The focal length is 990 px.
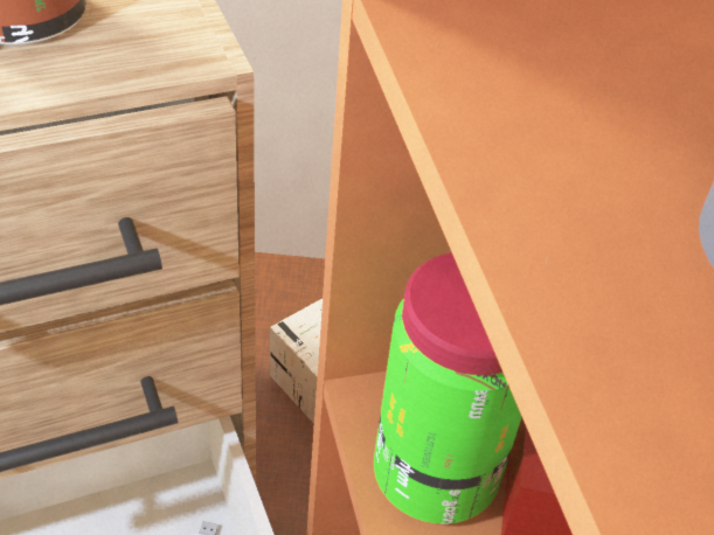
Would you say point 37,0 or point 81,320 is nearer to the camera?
point 37,0

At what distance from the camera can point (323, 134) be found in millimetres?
1247

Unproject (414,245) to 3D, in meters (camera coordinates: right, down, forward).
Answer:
(0.028, -0.011, 0.483)

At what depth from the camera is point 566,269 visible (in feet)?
0.902

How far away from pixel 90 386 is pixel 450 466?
245mm

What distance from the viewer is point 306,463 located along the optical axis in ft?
2.642

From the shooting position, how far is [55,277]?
471mm

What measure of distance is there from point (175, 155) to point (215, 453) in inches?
13.18

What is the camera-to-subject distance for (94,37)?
497mm

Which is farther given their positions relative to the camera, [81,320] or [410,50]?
[81,320]

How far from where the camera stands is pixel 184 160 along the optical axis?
0.493 m

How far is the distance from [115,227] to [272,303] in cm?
42.2

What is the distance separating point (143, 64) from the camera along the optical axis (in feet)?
1.588

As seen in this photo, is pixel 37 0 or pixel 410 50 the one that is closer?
pixel 410 50

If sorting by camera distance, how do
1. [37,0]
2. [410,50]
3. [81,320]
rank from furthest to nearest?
1. [81,320]
2. [37,0]
3. [410,50]

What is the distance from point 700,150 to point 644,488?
0.133m

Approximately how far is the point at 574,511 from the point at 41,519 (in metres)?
0.600

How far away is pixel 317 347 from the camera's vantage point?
80.5 cm

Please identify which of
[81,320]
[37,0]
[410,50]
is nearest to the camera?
[410,50]

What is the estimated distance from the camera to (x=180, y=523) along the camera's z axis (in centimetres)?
74.7

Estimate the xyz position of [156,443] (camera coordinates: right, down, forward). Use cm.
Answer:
(-15.1, 13.2, 74.5)

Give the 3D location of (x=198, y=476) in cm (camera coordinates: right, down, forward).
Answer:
(-12.4, 16.3, 77.6)

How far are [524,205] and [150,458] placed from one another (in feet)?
1.748
